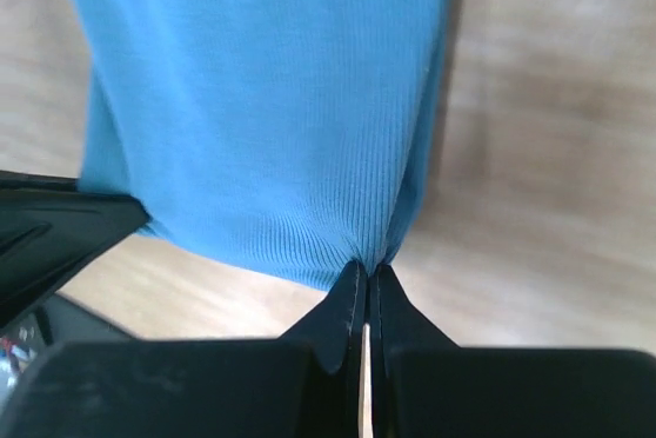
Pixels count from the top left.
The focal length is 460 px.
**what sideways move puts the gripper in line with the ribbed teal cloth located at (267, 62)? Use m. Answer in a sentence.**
The lateral move that lines the hand up with the ribbed teal cloth located at (267, 62) is 0.035 m to the left.

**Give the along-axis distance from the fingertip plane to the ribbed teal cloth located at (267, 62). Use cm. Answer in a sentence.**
The ribbed teal cloth located at (267, 62) lies ahead of the gripper tips, along the gripper axis, by 5.7 cm.

